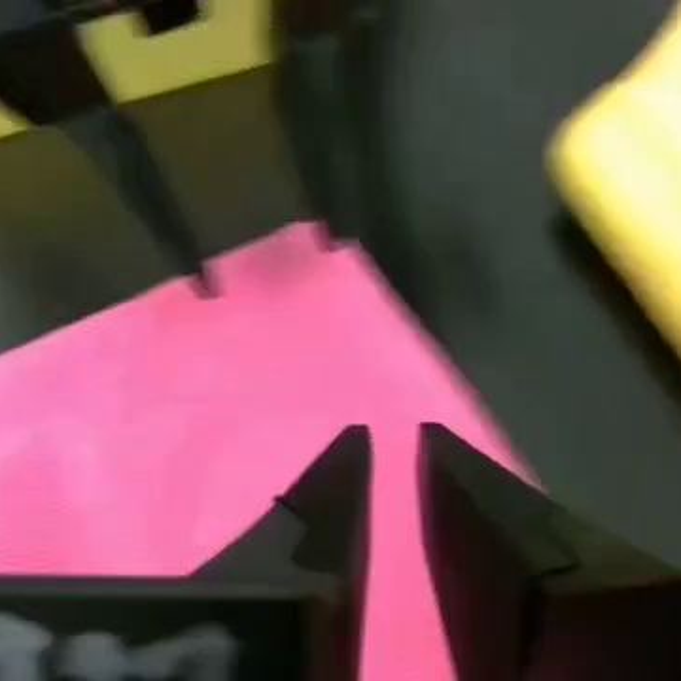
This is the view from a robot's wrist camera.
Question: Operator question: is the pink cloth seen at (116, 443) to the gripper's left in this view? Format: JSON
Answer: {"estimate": true}

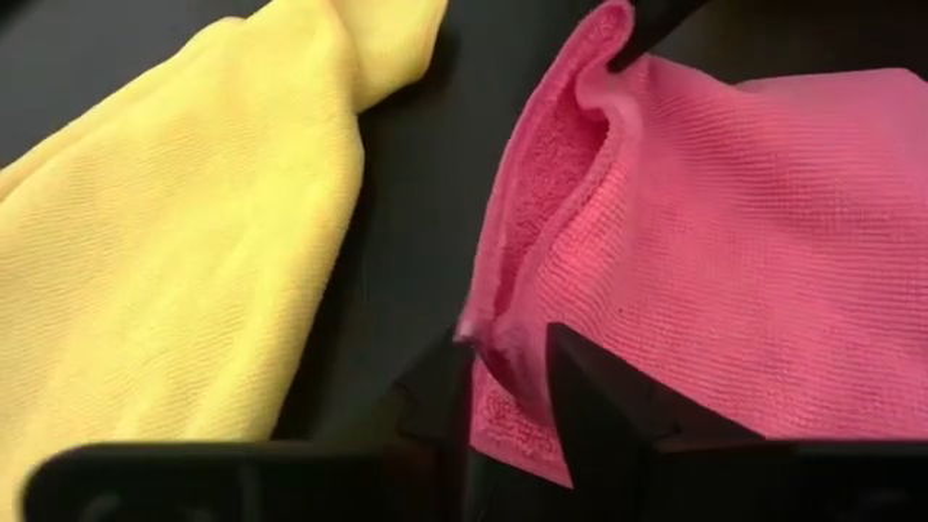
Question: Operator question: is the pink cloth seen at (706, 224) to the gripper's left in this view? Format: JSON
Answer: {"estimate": false}

